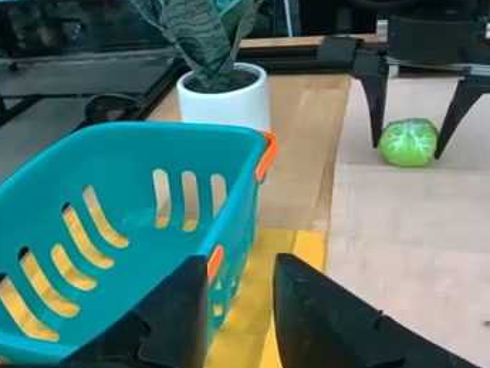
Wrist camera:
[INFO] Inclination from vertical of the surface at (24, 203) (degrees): 1°
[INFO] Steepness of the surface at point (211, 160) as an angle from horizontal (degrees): 85°
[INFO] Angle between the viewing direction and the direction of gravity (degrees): 58°
